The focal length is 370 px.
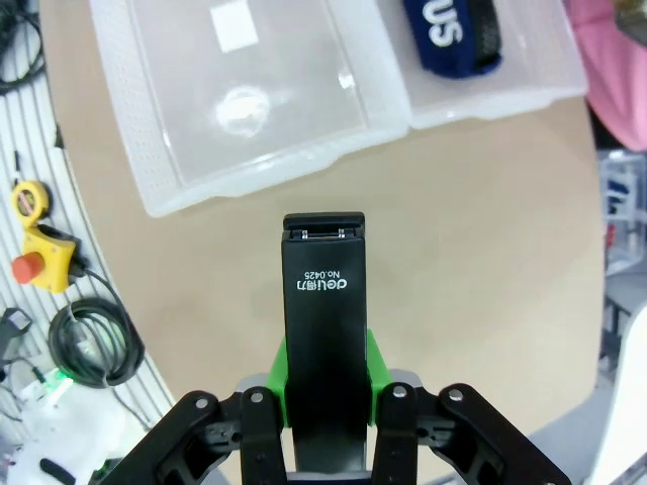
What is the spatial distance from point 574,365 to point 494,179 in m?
0.337

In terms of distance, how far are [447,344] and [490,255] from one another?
0.116m

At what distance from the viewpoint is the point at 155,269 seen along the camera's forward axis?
0.348 metres

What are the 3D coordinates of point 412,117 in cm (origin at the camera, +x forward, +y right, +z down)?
(27.2, 7.0, -10.4)

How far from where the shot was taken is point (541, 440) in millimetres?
1629

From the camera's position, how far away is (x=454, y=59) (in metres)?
0.291

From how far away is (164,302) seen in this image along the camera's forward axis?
0.358 meters

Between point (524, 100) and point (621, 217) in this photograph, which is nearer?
point (524, 100)

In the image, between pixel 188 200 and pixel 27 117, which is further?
pixel 27 117

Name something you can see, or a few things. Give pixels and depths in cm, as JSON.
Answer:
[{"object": "black stapler", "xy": [324, 304], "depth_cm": 11.1}, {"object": "yellow stop button box", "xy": [40, 248], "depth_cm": 39.7}]

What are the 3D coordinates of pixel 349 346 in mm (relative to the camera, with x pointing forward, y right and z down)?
(112, 8, 30)

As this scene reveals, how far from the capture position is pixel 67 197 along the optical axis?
0.441 m

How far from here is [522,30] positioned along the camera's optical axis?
0.316 meters

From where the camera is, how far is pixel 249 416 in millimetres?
94

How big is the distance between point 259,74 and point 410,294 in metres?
0.272

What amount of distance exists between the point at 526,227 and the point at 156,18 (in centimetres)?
46.0

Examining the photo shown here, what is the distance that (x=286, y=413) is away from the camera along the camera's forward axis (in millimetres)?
113

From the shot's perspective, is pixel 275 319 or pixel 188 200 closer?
pixel 188 200
